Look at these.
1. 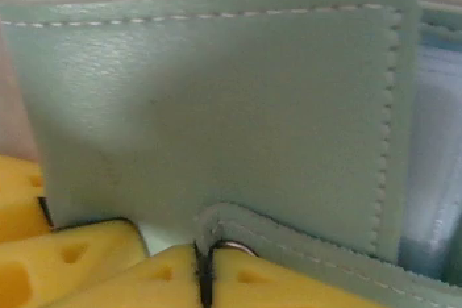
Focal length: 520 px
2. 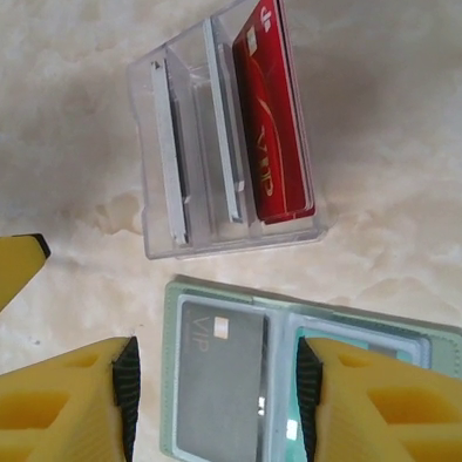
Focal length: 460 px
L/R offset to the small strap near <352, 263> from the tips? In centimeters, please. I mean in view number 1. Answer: right by 2.3 centimetres
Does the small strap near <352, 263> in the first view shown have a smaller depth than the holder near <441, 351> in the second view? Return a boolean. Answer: true
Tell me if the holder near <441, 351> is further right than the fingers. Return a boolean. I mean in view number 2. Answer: true
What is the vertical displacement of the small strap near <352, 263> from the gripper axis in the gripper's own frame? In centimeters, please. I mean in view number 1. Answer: up by 0.8 centimetres
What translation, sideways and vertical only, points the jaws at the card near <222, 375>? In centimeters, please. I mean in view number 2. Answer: right by 0.3 centimetres, then down by 13.0 centimetres
